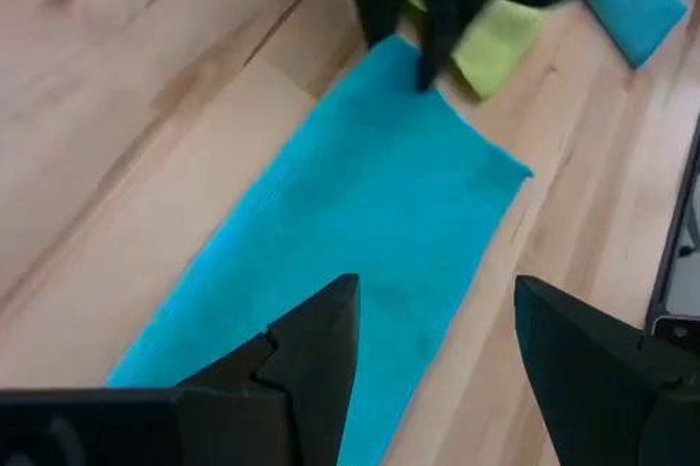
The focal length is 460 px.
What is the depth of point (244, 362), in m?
0.07
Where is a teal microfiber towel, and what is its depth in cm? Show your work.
Position in the image: (378, 201)
Endpoints: (242, 201), (438, 345)
Apparent size = √((438 − 242)² + (345 − 201)²) = 243 px
True size ≈ 14.5 cm
Depth = focal length × true size / apparent size = 460 × 14.5 / 243 = 27.4 cm
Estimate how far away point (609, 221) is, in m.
0.39
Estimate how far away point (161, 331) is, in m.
0.22
